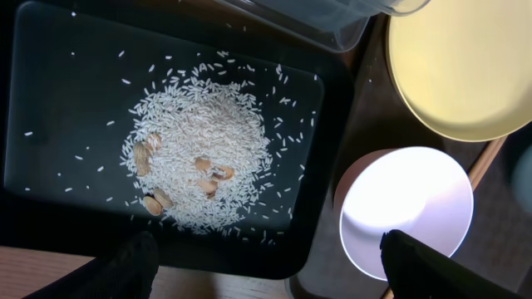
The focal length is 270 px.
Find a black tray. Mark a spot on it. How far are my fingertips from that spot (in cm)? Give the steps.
Where the fingertips would meet: pixel (265, 245), depth: about 9.5 cm
Black tray: pixel (67, 95), depth: about 21.5 cm
Forward = object depth - fingertip depth = 21.5 - 9.5 = 12.0 cm
Right of the fingertips: about -16.0 cm
Down from the fingertips: about -7.8 cm
Straight-line distance = sqrt(forward^2 + right^2 + down^2) = sqrt(12.0^2 + (-16.0)^2 + (-7.8)^2) = 21.5 cm
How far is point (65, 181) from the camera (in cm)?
22.8
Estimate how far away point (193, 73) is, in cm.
22.4
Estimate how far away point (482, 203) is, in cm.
28.6
